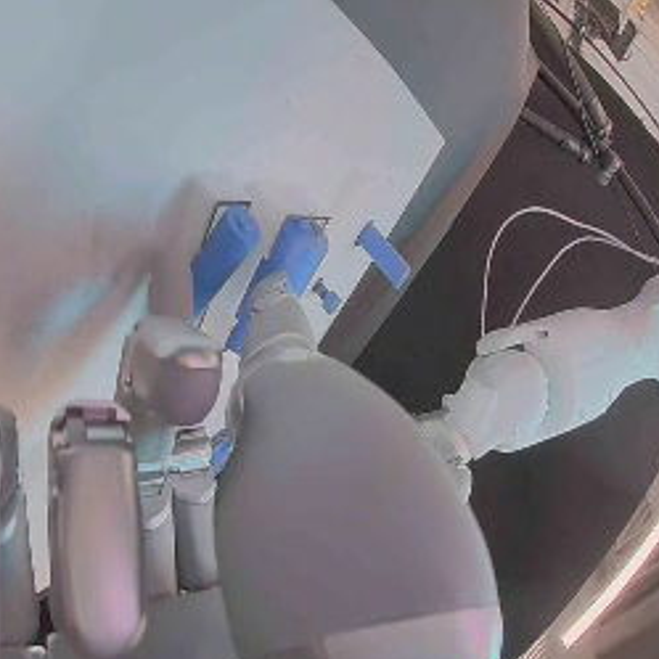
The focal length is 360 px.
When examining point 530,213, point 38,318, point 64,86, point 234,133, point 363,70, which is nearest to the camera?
point 64,86

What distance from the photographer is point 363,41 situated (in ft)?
0.47

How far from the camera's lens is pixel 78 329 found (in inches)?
4.06

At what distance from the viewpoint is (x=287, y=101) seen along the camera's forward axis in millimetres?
127

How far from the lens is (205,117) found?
10.1 centimetres

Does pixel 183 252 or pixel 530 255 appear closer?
pixel 183 252

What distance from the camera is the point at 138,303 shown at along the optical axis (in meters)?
0.12

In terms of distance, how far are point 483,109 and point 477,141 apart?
0.07m

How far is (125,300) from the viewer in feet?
0.38

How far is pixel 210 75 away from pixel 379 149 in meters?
0.15

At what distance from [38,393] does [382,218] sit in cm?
26.8

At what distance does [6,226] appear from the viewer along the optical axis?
0.06m

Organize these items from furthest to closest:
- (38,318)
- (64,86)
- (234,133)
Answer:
(234,133), (38,318), (64,86)

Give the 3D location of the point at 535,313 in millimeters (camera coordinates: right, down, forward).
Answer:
(420, -33, 683)

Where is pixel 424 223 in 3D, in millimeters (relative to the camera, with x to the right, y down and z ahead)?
(133, -116, 489)

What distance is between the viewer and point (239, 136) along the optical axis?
118 mm

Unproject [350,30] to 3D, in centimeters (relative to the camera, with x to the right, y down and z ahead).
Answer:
(1.4, -9.8, 13.2)

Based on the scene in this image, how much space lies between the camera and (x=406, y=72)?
0.19 meters

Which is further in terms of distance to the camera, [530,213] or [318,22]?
[530,213]

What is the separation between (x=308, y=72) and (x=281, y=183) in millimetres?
43

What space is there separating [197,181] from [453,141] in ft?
1.06

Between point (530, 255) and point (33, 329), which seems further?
point (530, 255)

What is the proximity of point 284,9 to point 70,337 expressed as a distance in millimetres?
116
